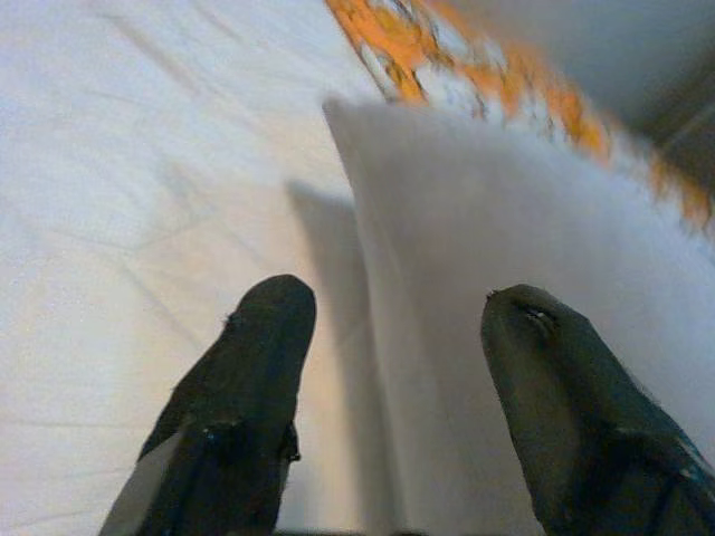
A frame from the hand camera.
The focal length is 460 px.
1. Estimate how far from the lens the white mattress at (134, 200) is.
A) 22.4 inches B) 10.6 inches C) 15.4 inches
B
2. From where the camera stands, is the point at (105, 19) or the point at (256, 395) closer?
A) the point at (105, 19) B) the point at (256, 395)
B
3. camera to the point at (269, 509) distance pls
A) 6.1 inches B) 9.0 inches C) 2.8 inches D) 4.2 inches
C
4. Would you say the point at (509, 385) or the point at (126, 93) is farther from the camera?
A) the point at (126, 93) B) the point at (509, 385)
A
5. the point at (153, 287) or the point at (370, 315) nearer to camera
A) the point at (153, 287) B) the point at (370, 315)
A
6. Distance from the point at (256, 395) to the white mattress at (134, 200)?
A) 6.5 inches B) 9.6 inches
B
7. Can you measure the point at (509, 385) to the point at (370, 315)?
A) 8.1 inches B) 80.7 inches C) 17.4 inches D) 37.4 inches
A
